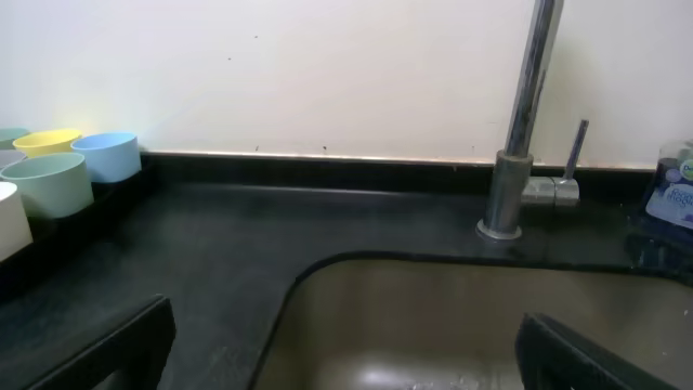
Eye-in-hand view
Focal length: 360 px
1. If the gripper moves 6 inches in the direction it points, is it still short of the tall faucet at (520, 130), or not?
Yes
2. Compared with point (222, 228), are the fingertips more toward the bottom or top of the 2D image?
Bottom
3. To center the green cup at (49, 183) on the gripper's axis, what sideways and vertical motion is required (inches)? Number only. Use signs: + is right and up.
(-12.6, -3.4)
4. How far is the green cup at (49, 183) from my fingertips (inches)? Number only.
16.7
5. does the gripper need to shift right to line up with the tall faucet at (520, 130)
Yes
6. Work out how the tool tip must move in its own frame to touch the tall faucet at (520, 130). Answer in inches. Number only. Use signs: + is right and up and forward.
(6.7, -1.2, 10.9)
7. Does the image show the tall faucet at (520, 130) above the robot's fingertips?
Yes
